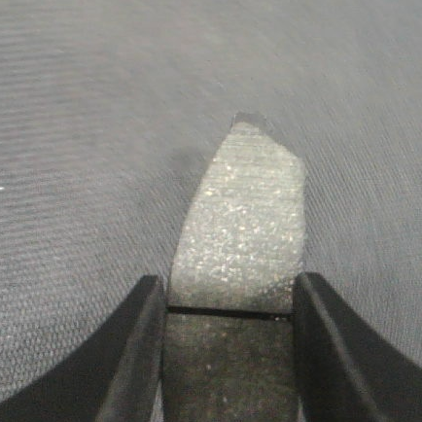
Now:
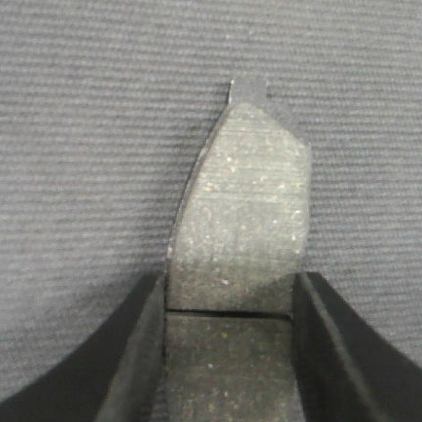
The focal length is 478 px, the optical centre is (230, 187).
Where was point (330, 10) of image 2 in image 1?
[281, 59]
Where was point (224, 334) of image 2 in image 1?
moved
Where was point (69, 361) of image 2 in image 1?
on the gripper
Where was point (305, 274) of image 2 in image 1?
on the gripper
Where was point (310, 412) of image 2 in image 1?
on the gripper
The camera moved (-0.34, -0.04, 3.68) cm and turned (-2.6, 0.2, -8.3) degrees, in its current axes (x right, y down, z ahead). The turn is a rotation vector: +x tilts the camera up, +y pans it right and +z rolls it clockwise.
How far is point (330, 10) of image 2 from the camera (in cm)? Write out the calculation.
Match in image 1: (281, 59)
Lens distortion: small
Corrected for the turn = (281, 59) rotated by (2.6, -0.2, 8.3) degrees = (300, 44)
Disparity in y = 44 − 10 = 34 px
Pixels from centre = 44 − 187 = -143 px
Depth = (focal length × move down − pixels from centre × move ahead) ÷ disparity = (478 × (-0.04) − (-143) × 3.68) ÷ 34 = (-19.12 − (-526.24)) ÷ 34 = 507.12 ÷ 34 = 14.9 cm
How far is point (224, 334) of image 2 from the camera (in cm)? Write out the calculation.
Match in image 1: it moved, so can't triangulate
Depth by eye ≈ 11.6 cm
